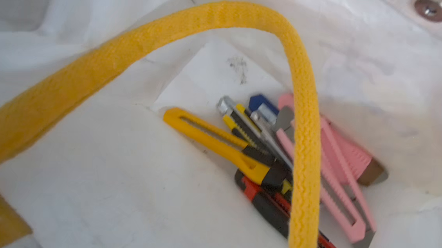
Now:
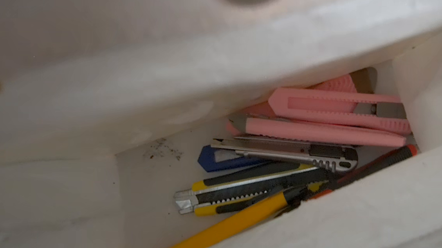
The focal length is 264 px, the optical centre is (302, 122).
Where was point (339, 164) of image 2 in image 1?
hidden
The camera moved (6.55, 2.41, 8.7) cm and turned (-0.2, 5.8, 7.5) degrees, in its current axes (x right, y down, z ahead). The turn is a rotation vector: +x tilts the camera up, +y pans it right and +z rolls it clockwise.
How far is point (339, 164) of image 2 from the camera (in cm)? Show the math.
Match in image 1: hidden, so can't triangulate
Estimated depth ≈ 23.7 cm
